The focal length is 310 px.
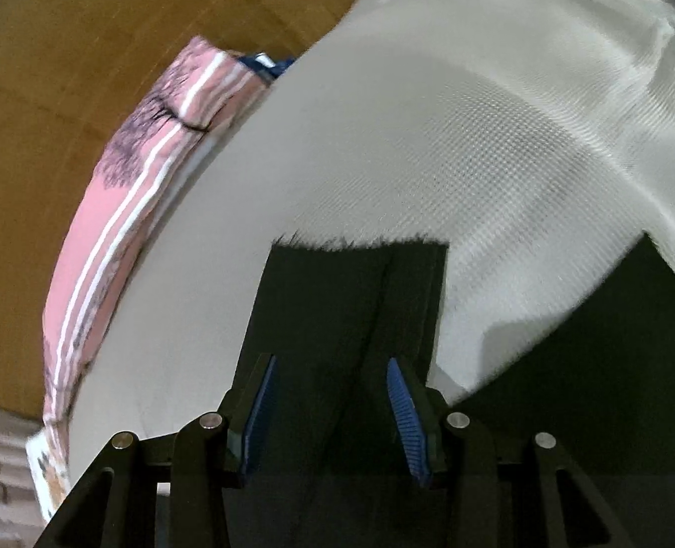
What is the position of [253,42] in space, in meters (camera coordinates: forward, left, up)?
(0.328, 0.113, 0.325)

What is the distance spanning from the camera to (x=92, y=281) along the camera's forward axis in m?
0.311

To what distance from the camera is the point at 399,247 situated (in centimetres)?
15.3

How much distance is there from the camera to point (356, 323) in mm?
145

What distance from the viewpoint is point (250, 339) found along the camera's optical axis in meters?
0.186

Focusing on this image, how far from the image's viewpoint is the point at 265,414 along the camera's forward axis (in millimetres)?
85

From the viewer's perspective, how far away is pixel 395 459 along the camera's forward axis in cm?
11.3

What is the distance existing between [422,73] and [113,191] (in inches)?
13.46

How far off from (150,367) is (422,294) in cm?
28.1

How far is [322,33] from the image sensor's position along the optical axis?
1.148ft

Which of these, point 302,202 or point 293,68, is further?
point 293,68

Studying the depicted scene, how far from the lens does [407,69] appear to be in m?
0.186

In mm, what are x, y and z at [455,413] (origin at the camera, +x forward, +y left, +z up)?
(76, -33, -39)

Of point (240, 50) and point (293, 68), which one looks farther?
point (240, 50)

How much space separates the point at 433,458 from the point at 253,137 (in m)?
0.285

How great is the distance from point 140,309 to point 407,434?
13.46 inches
